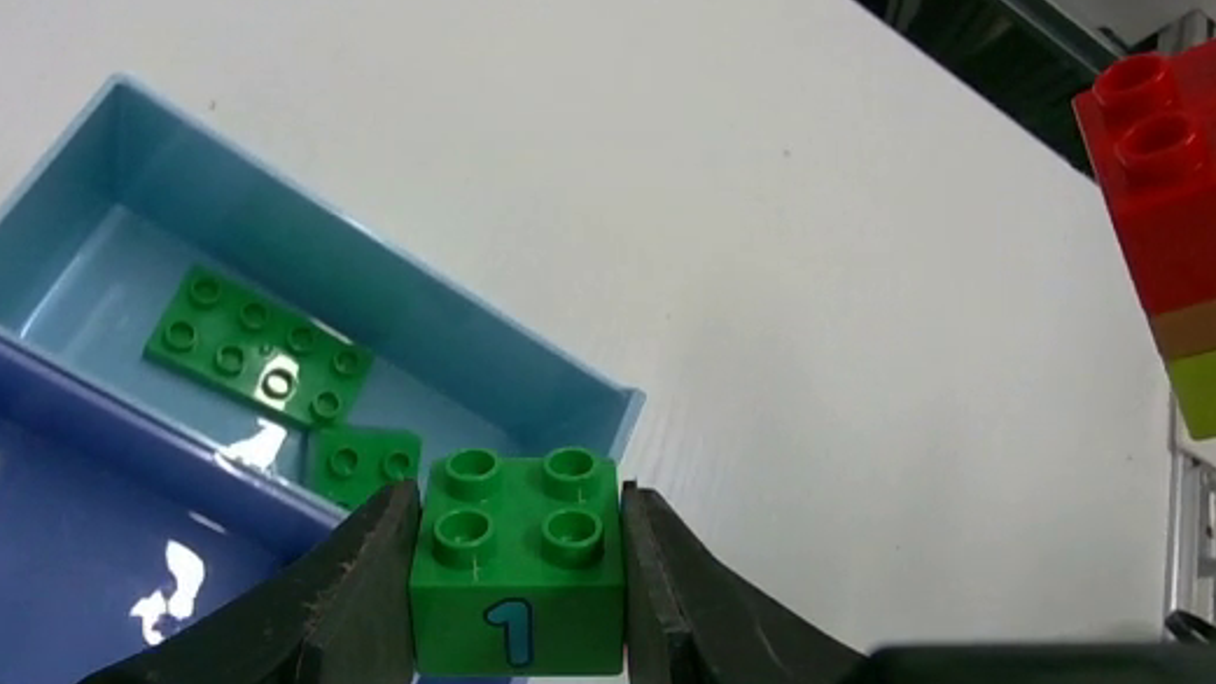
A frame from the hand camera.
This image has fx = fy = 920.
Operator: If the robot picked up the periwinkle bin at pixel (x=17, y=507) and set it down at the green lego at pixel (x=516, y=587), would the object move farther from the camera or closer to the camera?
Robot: Closer.
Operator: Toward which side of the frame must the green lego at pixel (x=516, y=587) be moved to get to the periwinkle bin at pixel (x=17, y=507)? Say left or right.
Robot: Left.
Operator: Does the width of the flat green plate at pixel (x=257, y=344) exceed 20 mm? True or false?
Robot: True.
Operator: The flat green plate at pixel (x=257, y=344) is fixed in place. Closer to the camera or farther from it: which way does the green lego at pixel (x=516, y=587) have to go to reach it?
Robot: Farther.
